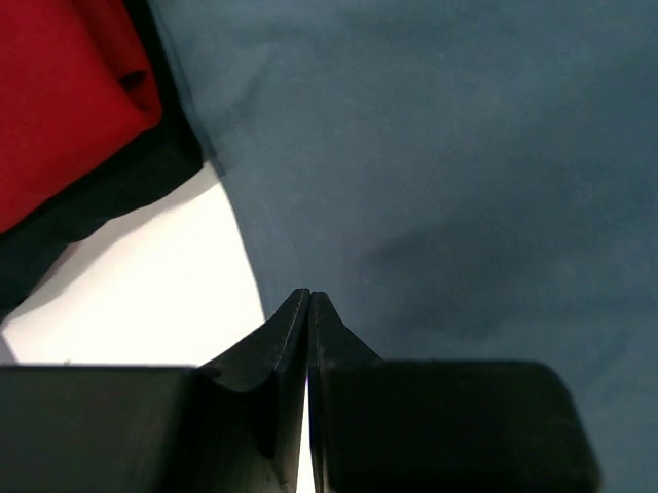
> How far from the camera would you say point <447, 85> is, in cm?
17.6
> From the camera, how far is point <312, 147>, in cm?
20.2
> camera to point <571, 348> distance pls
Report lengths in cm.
18.2
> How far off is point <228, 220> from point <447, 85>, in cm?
13.2
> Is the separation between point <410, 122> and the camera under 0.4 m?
Yep.
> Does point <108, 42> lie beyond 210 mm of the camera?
Nope.
